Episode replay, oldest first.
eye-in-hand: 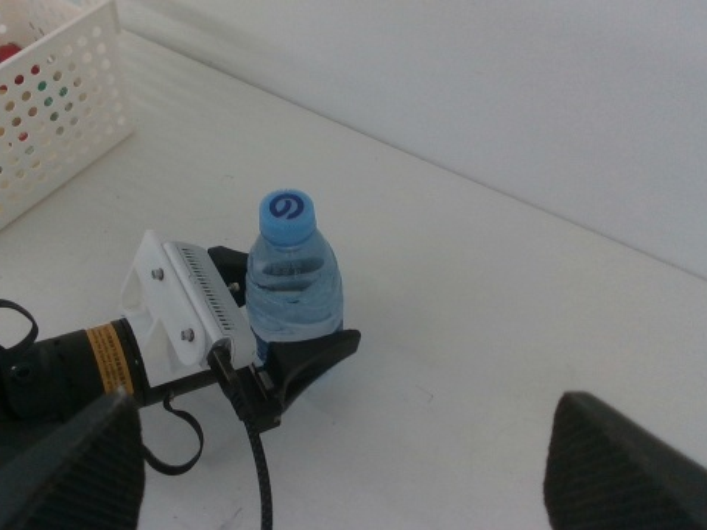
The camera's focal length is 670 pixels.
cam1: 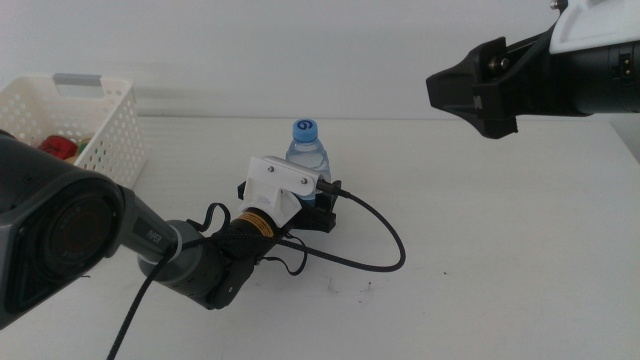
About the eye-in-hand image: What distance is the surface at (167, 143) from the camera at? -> 648 mm
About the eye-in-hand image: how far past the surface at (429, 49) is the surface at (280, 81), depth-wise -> 131 mm
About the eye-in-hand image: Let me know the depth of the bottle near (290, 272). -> 389 mm
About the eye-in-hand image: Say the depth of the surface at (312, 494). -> 448 mm
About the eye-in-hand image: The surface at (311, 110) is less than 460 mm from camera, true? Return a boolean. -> False
